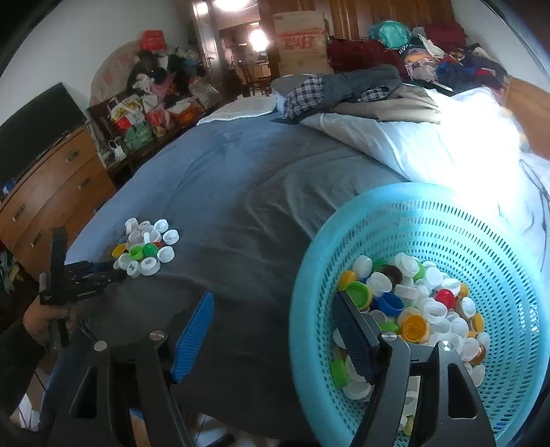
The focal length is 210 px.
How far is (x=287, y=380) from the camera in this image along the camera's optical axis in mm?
194

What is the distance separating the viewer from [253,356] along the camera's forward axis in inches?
8.54

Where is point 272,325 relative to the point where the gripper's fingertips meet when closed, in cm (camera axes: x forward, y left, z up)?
(11.4, -0.1, -7.1)

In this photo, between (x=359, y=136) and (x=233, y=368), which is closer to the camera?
(x=233, y=368)

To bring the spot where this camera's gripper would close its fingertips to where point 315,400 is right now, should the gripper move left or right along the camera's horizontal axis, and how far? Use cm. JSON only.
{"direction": "right", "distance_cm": 2.9}

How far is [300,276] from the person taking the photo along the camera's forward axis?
17.7 centimetres

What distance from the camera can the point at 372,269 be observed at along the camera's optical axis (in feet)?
0.822

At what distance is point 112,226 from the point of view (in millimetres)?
445

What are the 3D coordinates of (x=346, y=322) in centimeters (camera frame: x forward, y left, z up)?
(9.1, -3.7, -4.1)

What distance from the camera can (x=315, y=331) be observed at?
0.490 feet

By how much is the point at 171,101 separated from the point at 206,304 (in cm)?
192.8

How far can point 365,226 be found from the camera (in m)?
0.236

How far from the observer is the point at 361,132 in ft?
1.780

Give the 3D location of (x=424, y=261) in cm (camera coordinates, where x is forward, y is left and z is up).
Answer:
(26.3, -23.9, -3.8)

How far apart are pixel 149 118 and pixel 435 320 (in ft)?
6.119

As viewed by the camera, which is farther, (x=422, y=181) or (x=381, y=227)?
(x=422, y=181)

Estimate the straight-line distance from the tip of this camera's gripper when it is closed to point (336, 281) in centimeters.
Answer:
11.4

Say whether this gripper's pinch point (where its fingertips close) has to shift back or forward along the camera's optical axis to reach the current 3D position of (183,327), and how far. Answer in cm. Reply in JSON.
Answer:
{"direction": "back", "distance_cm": 5.1}

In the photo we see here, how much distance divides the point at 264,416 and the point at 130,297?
269 mm

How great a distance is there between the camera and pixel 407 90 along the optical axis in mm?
592

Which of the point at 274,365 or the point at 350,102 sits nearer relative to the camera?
the point at 274,365

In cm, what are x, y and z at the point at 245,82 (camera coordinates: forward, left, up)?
(294.4, 43.8, 269.0)

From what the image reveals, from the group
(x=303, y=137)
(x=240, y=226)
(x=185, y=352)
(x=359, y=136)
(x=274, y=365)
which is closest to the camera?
(x=185, y=352)

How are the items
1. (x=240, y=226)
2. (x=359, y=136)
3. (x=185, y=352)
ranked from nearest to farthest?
(x=185, y=352), (x=240, y=226), (x=359, y=136)

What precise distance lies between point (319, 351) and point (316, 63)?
1.778 metres

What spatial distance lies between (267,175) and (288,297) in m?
0.319

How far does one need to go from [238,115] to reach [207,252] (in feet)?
2.825
